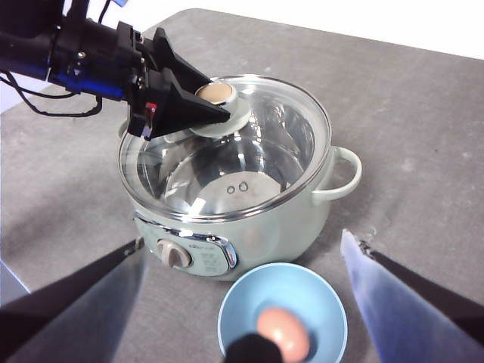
Looking at this image, would you say the lid seen at [249, 151] sits within 24 centimetres of the gripper's fingertips in a direct line?
[1] Yes
[2] No
[2]
If I jog the gripper right, will it be heading toward the egg seen at [283, 333]?
[1] Yes
[2] No
[1]
Relative to the gripper's fingertips, which is closer, the steamer seen at [295, 219] or the blue plate seen at [249, 310]?
[1] the steamer
[2] the blue plate
[1]
